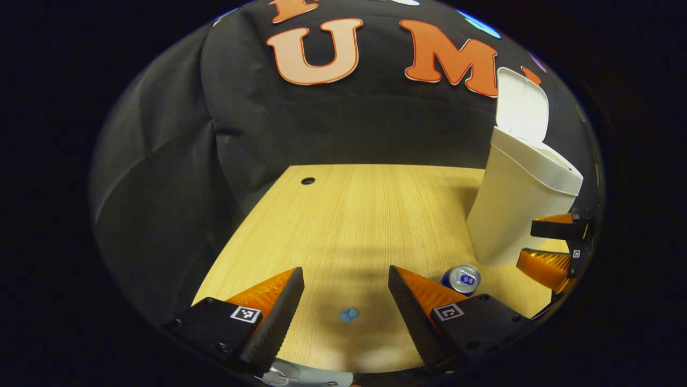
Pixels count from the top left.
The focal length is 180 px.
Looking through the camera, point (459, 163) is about 507 mm away.
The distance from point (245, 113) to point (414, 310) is 631 mm.
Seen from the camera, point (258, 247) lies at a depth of 298 mm.
